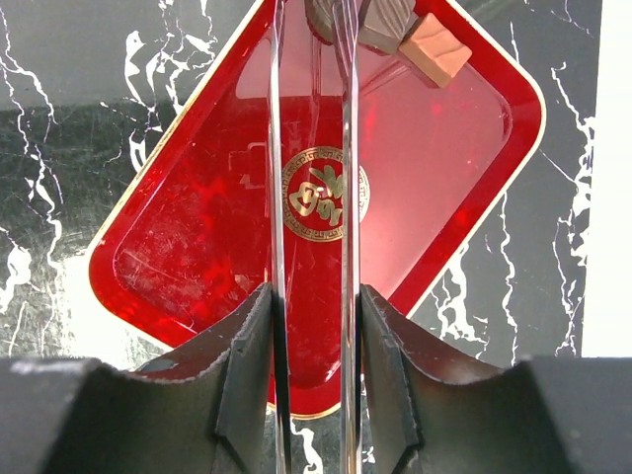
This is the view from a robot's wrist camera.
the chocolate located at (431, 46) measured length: 3 centimetres
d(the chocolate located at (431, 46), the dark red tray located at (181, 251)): 18 centimetres
